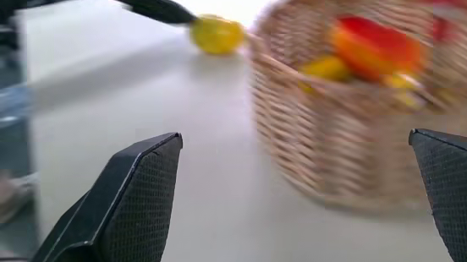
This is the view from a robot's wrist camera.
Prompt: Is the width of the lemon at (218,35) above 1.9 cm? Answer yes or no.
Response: Yes

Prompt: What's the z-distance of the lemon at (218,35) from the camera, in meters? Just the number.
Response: 0.398

